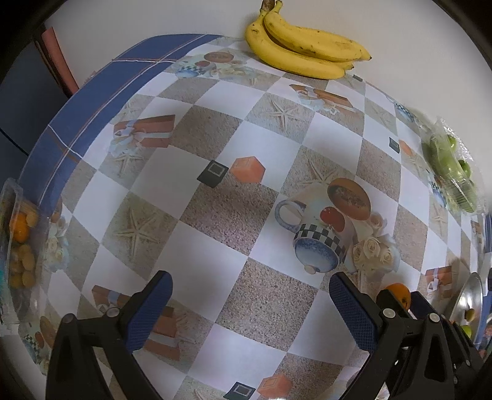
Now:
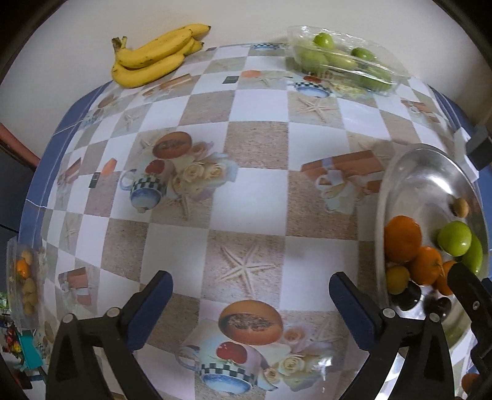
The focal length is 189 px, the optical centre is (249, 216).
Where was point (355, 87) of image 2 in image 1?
[455, 201]
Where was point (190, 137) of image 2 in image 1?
[369, 200]
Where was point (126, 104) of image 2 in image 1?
[266, 84]
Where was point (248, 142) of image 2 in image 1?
[407, 235]
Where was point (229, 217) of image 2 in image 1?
hidden
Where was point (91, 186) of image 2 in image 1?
[203, 181]
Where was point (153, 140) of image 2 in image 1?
[327, 174]
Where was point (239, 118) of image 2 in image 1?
[406, 205]
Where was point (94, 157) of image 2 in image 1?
[210, 132]
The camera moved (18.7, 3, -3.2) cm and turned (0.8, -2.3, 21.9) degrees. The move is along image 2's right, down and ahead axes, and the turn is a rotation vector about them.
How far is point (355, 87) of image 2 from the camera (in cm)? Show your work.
In image 1: (455, 201)
Lens distortion: too large to triangulate
Estimated depth ≈ 20.1 cm
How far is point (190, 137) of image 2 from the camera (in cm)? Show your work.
In image 1: (369, 200)
Lens distortion: too large to triangulate
Estimated depth ≈ 19.8 cm
